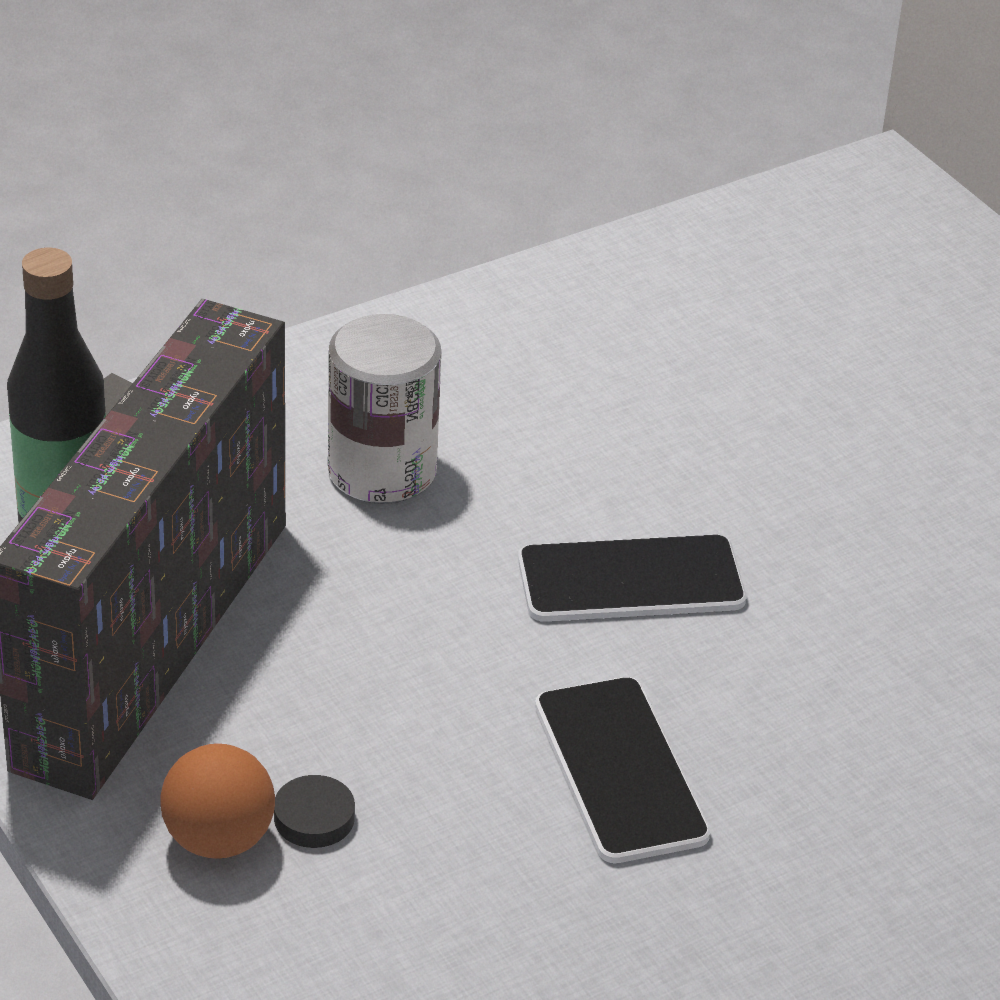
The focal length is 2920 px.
Depth to the cap at pixel (314,811), please. (Unit: metres) Answer: 1.73 m
Distance of the phone at pixel (621,770) from camera < 0.7 m? Return a boolean. Answer: false
Quick one: depth of the box at pixel (141,547), in metres? Answer: 1.71 m
How far does the camera sit from the ball at pixel (217,801), in metres? Answer: 1.67 m
Order the surface at (689,538) and the surface at (695,29) by distance to the camera: which is closest? Answer: the surface at (689,538)
